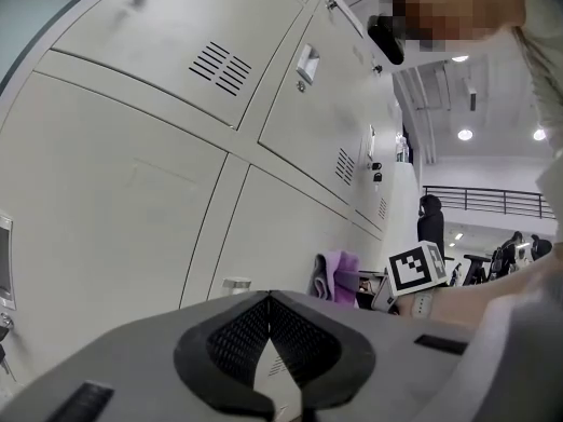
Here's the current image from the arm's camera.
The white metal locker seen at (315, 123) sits 10.5 inches from the camera.
